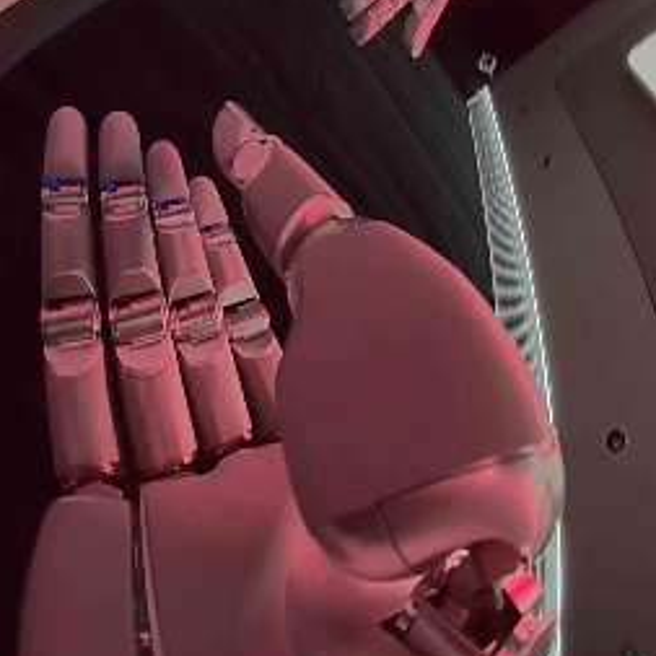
Depth to the point at <525, 309>, please. Round it. Don't use digits.
Answer: One hundred forty-six centimetres
What is the distance between the camera and the point at <40, 14>? Round it. Don't use digits.
Answer: Sixteen centimetres
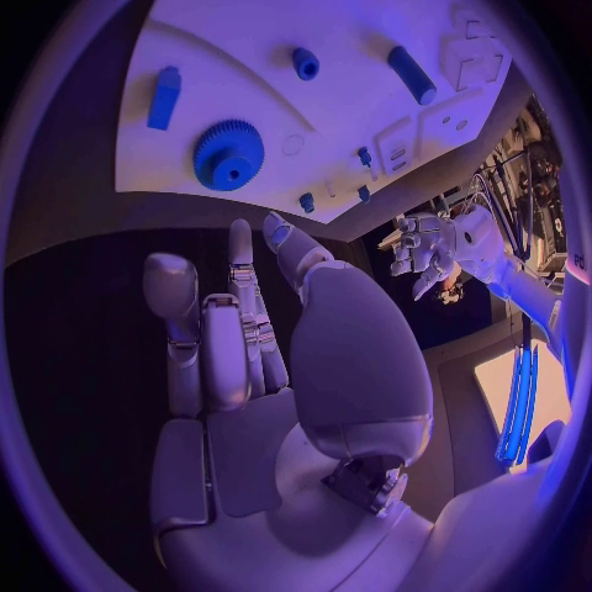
Depth to the point at <258, 193>, please. Round it. Don't use digits.
Answer: Eighteen centimetres
What is the distance between the camera and the point at <170, 142>? Round it. Don't use digits.
Answer: Eight centimetres
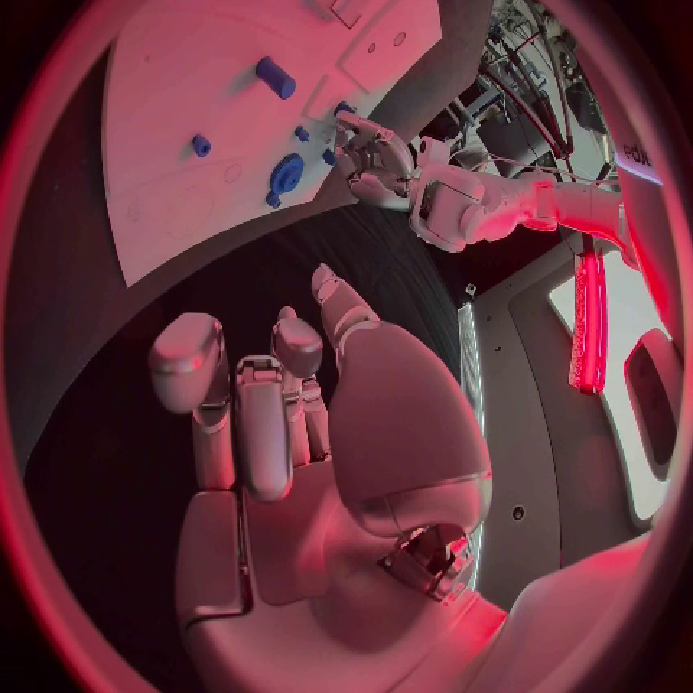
Depth to the point at <487, 327>, please. Round it. Don't use digits.
Answer: One hundred eighty-seven centimetres
What is the distance between the camera and the point at <397, 279>? Round it. Don't use digits.
Answer: One hundred forty-nine centimetres
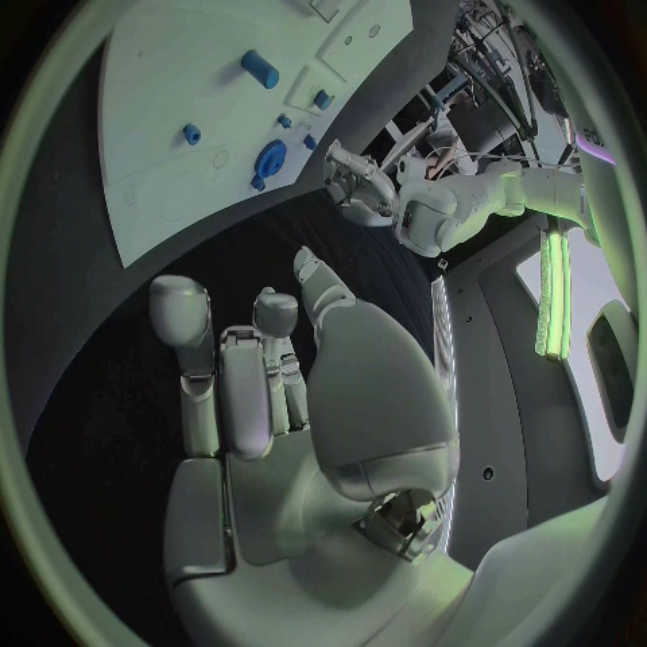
Depth to the point at <251, 197>, please. Round it. Don't use digits.
Answer: Thirty-one centimetres
What is the distance between the camera and the point at <472, 324>? Round it. Don't use digits.
Answer: One hundred forty-eight centimetres
